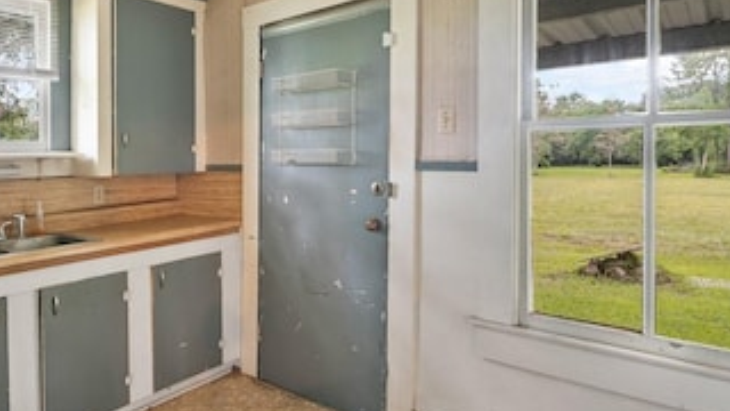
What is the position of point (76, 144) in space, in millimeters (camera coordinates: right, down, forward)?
(-1661, -343, 2649)

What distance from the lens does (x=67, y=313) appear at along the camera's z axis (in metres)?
2.15

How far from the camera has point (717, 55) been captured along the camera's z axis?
2.12 m

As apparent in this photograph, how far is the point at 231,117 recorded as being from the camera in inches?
120

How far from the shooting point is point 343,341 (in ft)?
9.08

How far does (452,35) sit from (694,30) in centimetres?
79

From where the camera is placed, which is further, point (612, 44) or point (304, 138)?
point (304, 138)

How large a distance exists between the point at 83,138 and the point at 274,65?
1.17m

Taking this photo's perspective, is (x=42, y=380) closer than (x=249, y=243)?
Yes

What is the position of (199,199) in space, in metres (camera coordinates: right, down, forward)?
(-1.11, -0.04, 3.26)

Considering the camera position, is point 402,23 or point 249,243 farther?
point 249,243

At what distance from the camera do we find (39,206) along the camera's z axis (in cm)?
254

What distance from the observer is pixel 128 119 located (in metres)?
2.69

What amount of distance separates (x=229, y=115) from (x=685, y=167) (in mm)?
2154

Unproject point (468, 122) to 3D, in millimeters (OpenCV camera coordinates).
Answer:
(394, -365, 2359)

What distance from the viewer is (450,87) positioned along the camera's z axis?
7.85ft

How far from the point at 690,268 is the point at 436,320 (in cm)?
332

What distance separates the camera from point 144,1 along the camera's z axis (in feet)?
8.88

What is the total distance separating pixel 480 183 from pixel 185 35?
1932 mm

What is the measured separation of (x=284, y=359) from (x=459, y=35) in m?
1.90

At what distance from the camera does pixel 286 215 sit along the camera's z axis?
289cm
